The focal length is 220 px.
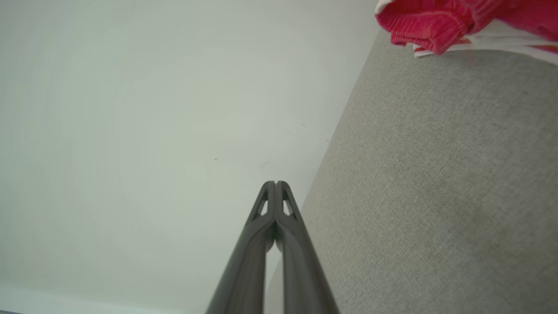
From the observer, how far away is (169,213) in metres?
0.60

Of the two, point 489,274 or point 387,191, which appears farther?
point 387,191

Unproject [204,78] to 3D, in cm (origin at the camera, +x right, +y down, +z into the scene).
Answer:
(-16.2, -17.4, 47.6)

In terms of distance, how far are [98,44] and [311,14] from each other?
45.0 cm

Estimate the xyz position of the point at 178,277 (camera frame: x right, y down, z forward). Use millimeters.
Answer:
(-317, 389, 681)

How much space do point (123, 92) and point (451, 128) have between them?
0.59 meters

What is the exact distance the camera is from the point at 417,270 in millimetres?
152

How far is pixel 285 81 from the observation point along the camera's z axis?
1.565ft

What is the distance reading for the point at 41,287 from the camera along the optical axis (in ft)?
2.28

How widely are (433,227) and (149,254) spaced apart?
74.8cm

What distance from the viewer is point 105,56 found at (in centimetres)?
44.4

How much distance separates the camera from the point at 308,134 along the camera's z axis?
0.52 meters

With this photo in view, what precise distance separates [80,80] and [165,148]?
0.23 meters

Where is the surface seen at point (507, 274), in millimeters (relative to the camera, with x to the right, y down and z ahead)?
(116, 59, 100)

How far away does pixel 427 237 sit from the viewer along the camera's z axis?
15.0 centimetres

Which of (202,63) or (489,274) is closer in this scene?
(489,274)

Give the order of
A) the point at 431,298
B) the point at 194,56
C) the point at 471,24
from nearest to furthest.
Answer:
the point at 471,24 → the point at 431,298 → the point at 194,56

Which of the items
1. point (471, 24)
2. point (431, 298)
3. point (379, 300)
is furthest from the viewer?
point (379, 300)

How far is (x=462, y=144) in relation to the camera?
14.1 centimetres

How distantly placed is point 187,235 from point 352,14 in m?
0.70

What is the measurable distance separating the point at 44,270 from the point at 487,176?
1105 mm

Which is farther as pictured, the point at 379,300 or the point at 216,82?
the point at 216,82

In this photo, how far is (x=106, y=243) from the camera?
2.077ft
